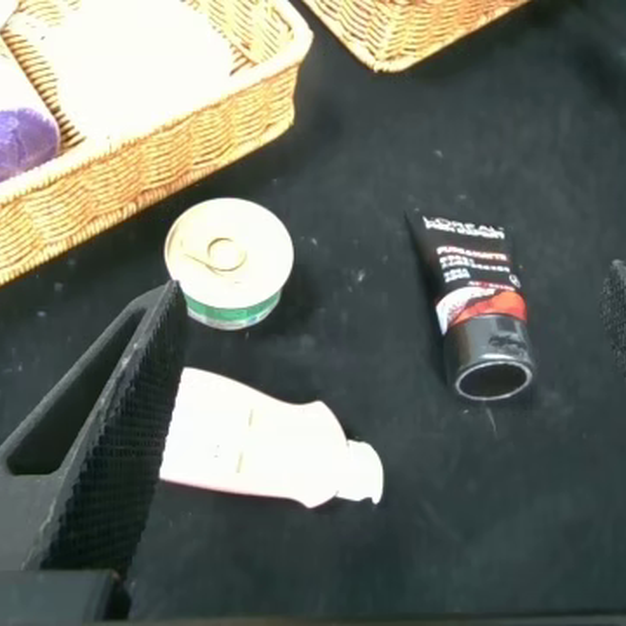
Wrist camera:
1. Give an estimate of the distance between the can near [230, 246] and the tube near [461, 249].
13.8 cm
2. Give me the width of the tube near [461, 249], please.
4.8 cm
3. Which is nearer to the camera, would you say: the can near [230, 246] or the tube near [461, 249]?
the can
